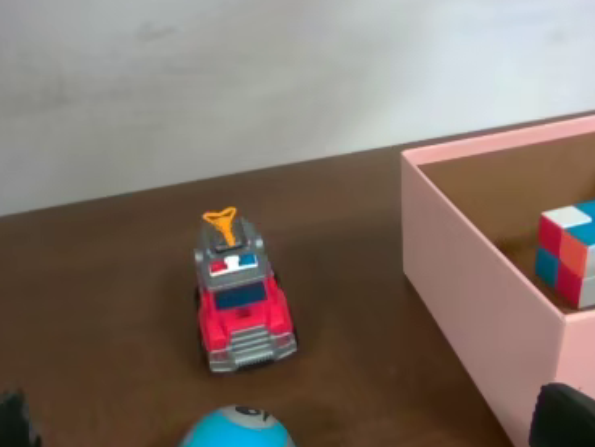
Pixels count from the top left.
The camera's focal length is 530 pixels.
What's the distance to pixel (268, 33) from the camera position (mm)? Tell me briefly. Estimated at 567 mm.
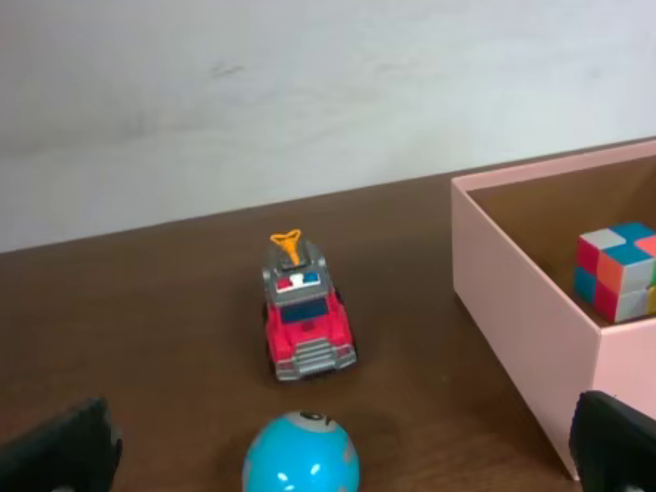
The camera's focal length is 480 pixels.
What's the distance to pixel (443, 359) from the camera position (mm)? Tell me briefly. Estimated at 344 mm.
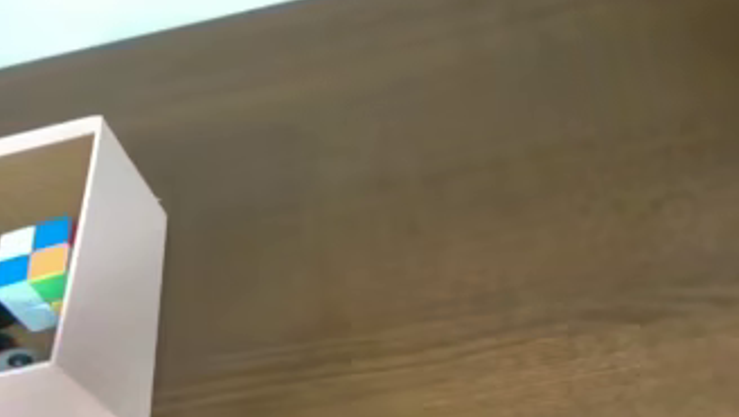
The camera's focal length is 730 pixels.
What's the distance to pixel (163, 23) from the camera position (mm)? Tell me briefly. Estimated at 735 mm.
